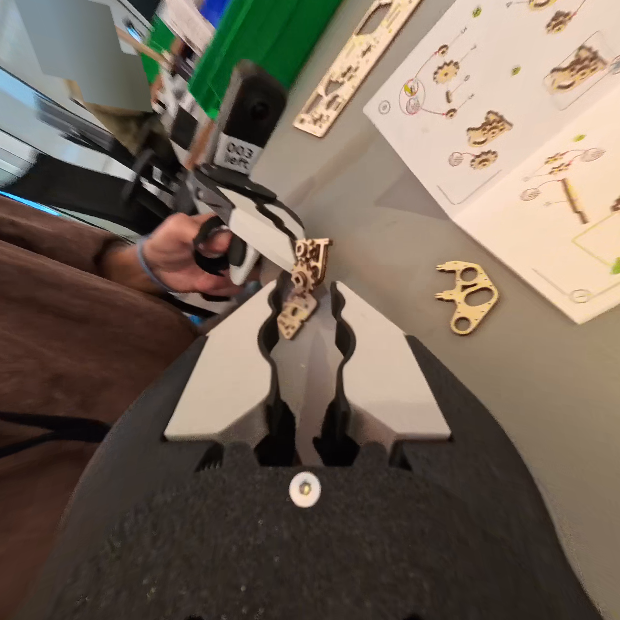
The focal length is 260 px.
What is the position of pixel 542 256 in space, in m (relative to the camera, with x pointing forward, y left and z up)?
(0.132, -0.118, 0.027)

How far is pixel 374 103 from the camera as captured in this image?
0.154 m

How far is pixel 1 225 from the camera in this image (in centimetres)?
27.3

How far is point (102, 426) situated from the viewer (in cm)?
22.2

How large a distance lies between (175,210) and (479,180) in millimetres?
1494

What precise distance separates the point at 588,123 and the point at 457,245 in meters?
0.083

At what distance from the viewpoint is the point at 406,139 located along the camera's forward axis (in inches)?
6.26

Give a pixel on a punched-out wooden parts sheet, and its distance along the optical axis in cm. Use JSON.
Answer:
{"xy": [349, 70], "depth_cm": 31.5}

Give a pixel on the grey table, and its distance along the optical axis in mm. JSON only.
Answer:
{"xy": [386, 234], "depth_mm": 205}

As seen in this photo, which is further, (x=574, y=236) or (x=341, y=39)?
(x=341, y=39)

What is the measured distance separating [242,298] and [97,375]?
0.526 feet

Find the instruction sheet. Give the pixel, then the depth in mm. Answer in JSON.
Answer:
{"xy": [503, 168], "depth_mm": 155}

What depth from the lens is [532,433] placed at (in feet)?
0.379

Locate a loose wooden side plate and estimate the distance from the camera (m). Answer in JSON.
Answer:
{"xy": [468, 297], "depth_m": 0.151}

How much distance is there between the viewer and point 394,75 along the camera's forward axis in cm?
14.7

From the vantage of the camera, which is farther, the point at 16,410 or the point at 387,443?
the point at 16,410

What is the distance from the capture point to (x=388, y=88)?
0.493 feet

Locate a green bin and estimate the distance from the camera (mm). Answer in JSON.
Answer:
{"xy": [261, 43], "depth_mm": 373}

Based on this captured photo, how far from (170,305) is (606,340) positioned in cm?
37.4

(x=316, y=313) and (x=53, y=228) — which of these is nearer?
(x=316, y=313)

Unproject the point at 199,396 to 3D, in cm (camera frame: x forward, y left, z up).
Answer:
(7.2, 3.1, -2.4)

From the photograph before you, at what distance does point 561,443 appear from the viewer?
0.109m

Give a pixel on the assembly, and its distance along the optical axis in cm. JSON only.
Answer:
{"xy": [310, 260], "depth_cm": 15.8}
